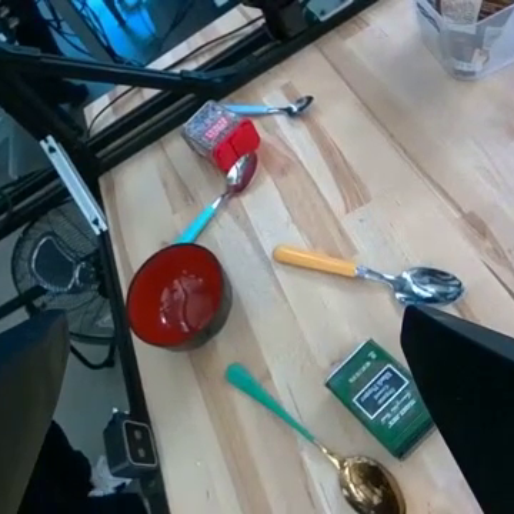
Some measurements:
Could you check which is nearer to the camera, the red bowl or the gold spoon?
A) the gold spoon
B) the red bowl
A
Can I get the width of the red bowl?
A) 5.6 cm
B) 16.2 cm
C) 8.0 cm
D) 11.4 cm
D
How far do you reckon the gold spoon at (371, 493) is from the red bowl at (179, 299)?
A) 45.5 cm
B) 25.4 cm
B
